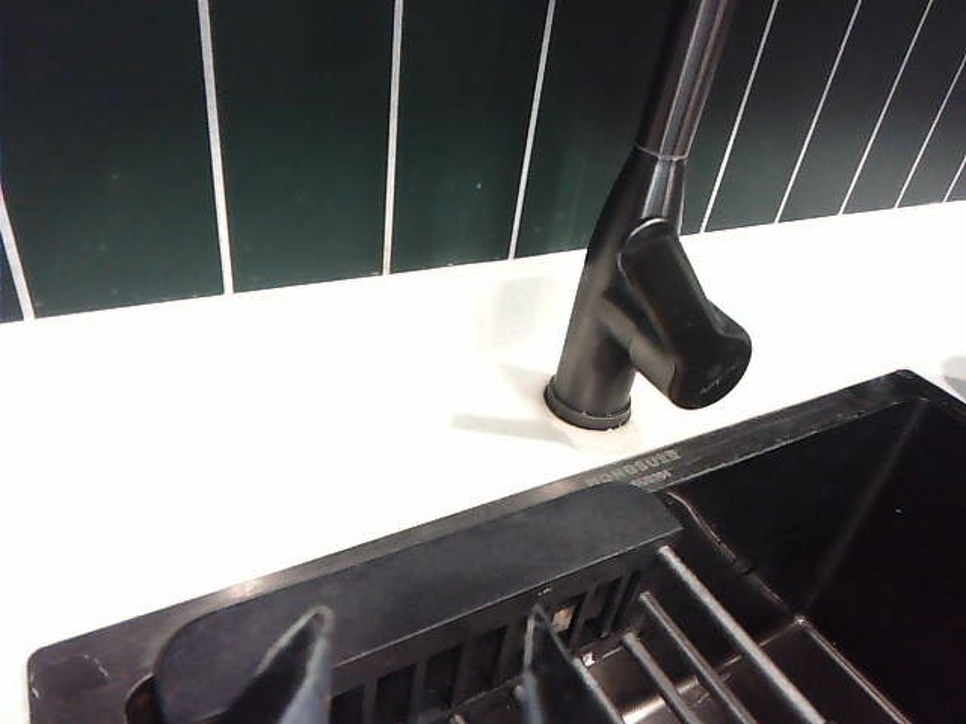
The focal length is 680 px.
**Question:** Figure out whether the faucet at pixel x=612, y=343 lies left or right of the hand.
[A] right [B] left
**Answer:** [A] right

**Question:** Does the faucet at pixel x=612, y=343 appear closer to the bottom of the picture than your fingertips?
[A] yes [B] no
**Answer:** [B] no

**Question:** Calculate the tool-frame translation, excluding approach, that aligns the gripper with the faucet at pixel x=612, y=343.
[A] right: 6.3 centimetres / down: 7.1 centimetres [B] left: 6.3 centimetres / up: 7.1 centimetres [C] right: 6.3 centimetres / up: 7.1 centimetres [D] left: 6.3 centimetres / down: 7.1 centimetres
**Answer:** [A] right: 6.3 centimetres / down: 7.1 centimetres

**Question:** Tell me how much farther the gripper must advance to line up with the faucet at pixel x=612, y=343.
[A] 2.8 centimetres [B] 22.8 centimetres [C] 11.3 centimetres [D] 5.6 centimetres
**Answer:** [B] 22.8 centimetres

